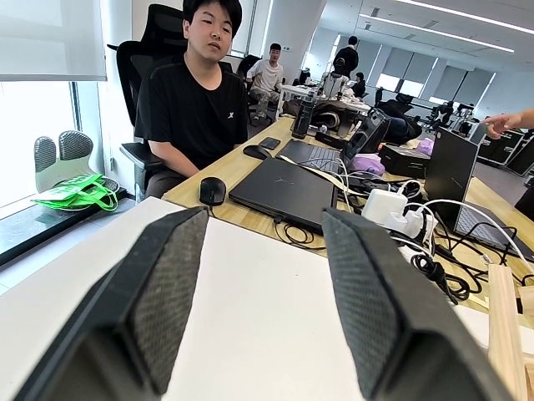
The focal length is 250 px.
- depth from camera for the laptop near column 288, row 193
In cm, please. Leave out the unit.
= 66.1
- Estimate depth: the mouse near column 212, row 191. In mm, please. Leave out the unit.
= 562
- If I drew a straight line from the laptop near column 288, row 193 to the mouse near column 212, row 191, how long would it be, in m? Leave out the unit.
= 0.204
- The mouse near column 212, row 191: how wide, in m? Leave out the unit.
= 0.057
